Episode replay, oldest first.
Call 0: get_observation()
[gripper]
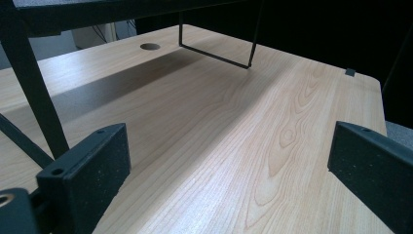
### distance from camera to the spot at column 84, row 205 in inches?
2.5 in

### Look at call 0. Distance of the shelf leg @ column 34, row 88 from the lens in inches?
5.7 in

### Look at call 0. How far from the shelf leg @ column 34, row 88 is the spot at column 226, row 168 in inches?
8.4 in

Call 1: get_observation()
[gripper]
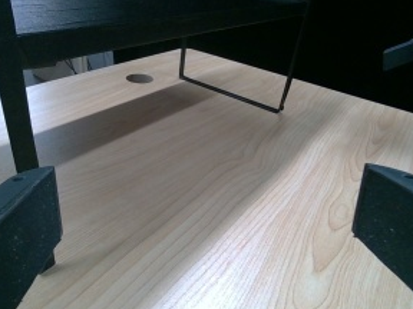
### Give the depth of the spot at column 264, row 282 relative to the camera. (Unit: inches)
10.1 in

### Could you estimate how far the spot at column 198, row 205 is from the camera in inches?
12.9 in

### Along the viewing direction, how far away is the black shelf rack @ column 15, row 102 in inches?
6.2 in

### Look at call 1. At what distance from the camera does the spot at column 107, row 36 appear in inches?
7.8 in

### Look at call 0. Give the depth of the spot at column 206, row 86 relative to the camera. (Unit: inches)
17.8 in

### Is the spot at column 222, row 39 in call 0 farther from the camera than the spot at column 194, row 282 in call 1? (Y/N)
Y

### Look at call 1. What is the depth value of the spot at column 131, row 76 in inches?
25.8 in

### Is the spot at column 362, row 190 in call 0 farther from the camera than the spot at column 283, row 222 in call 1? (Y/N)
N

